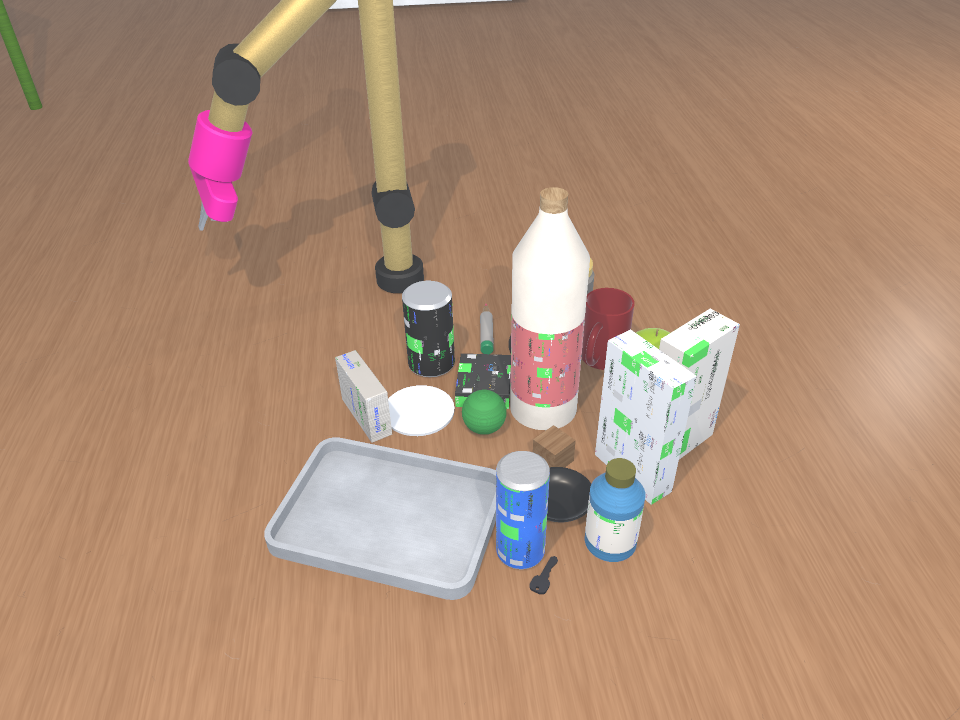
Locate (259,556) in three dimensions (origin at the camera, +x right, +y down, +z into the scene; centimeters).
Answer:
(-24.2, 21.5, 85.2)

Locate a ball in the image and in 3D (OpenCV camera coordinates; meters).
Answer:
(484, 412), at (0.006, 0.064, 0.955)

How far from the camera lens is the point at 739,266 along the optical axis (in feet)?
4.224

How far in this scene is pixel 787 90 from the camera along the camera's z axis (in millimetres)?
1890

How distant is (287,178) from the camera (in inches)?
61.47

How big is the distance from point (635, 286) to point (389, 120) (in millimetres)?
464

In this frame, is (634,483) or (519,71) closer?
(634,483)

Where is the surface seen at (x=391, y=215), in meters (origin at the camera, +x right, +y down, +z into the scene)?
(-0.131, -0.214, 1.154)

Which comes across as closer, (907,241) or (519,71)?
(907,241)

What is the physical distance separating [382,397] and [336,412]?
109mm

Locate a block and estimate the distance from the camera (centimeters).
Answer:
(555, 447), 92.3 centimeters

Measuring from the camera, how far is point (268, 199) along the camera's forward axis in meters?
1.493

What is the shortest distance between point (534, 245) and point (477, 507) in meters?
0.305

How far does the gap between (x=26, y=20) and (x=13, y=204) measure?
132.5 centimetres

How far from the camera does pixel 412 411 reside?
1.022 metres

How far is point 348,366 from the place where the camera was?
98.5cm

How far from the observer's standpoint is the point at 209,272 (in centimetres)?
129.6

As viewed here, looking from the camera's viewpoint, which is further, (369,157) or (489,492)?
(369,157)

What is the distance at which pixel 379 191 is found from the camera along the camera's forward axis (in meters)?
1.149
